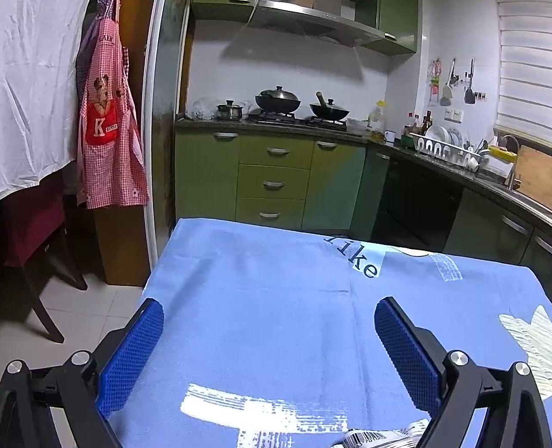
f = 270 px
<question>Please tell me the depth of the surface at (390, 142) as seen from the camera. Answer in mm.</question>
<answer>approximately 1820 millimetres</answer>
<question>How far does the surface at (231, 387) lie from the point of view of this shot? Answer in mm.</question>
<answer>approximately 167 millimetres</answer>
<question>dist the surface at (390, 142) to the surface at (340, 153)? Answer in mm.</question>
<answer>approximately 482 millimetres</answer>
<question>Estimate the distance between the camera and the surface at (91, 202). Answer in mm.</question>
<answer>approximately 865 millimetres</answer>
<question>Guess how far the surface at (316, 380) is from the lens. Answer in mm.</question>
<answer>approximately 180 millimetres</answer>
